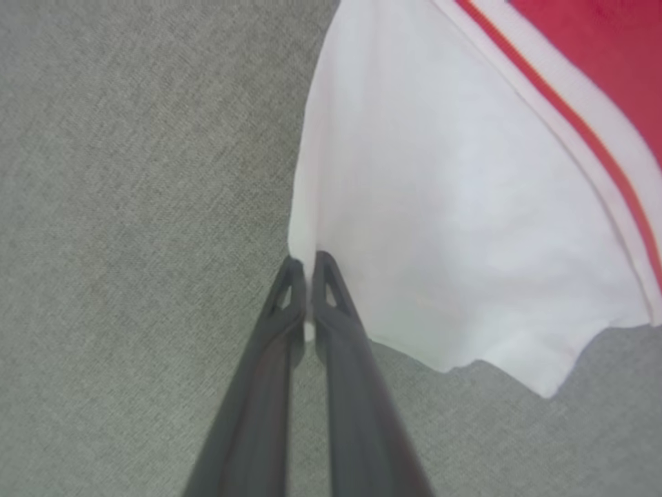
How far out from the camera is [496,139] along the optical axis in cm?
11.0

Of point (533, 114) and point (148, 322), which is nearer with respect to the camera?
point (533, 114)

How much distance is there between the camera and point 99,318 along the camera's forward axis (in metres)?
0.14

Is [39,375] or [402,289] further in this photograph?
[39,375]

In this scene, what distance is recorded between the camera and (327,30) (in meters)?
0.11

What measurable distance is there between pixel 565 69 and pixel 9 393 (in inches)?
10.47

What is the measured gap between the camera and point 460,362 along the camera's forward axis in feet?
0.41

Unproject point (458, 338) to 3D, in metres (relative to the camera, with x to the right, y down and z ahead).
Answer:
(0.046, 0.033, 0.124)

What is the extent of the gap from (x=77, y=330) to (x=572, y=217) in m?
0.20

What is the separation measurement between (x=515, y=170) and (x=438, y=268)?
41mm

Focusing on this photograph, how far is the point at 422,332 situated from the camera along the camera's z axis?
0.410 ft

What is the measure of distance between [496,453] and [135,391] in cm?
15.0

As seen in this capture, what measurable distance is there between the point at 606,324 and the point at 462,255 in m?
0.06

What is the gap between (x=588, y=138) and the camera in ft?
0.35

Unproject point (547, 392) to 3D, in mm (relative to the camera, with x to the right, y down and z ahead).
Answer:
(80, 53, 125)

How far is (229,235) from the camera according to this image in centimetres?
12.5

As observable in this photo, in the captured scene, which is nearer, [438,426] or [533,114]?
[533,114]

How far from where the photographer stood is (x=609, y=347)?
121 millimetres

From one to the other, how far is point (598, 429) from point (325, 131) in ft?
0.50

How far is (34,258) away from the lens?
5.42 inches

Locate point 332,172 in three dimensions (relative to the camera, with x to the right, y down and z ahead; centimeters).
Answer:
(0.0, -2.6, 11.7)
